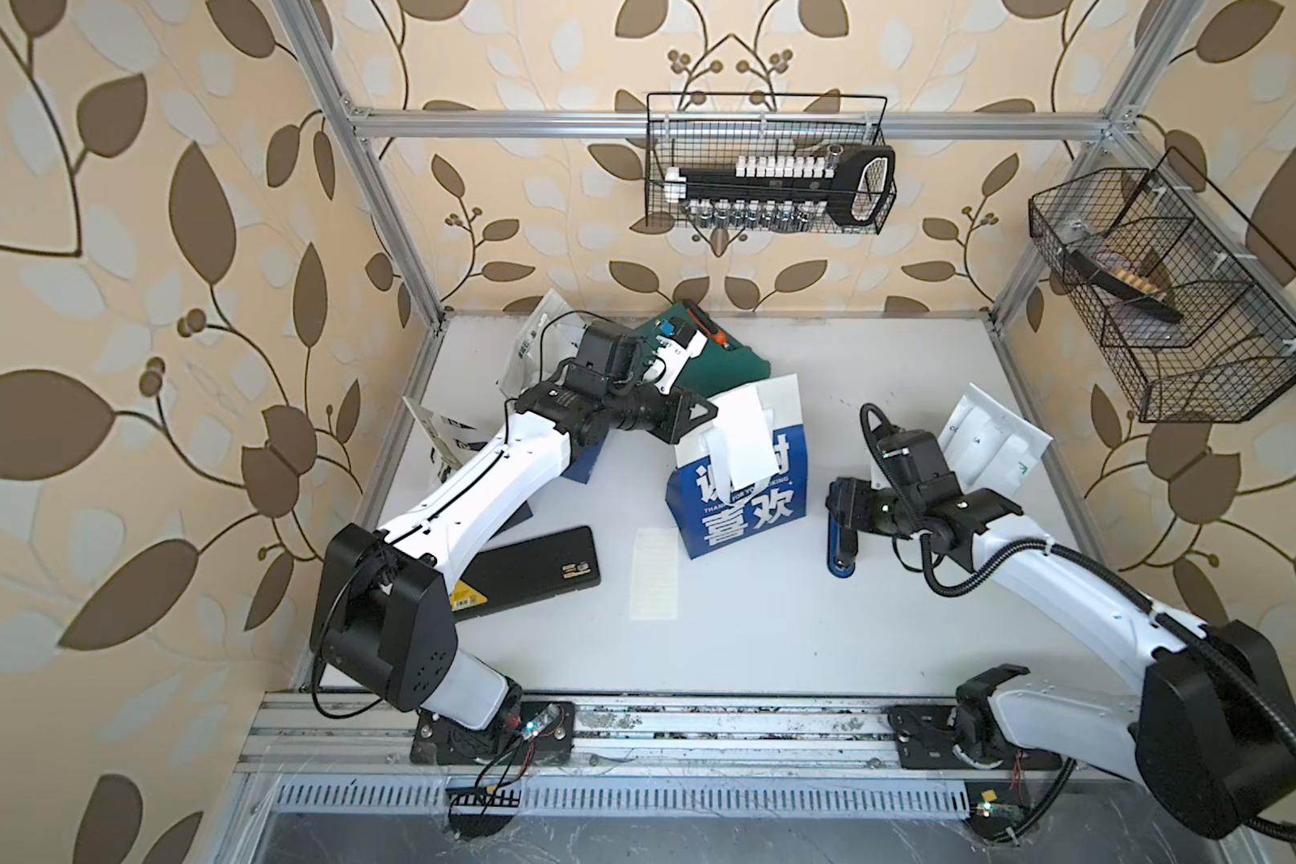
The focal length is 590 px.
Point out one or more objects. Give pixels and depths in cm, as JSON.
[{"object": "white receipt", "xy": [650, 590], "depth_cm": 88.1}, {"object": "black socket tool set", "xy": [845, 187], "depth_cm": 85.3}, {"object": "dark object in right basket", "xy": [1106, 282], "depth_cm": 75.9}]
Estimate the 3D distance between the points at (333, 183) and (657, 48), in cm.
54.6
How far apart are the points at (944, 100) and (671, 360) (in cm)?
61.6
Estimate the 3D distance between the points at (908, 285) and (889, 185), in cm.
38.1
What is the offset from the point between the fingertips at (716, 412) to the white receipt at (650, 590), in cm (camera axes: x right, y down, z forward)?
-9.3, 26.9, 8.6
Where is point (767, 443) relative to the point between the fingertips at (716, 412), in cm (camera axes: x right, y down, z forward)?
7.2, 4.4, 2.4
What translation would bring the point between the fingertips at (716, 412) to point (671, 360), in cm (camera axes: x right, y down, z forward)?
-5.8, -6.7, -7.2
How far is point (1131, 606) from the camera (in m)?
0.473
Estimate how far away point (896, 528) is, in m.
0.723
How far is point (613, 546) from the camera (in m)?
0.919
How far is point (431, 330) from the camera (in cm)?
126.0
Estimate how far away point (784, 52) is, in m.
0.870
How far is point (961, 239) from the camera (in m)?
1.126
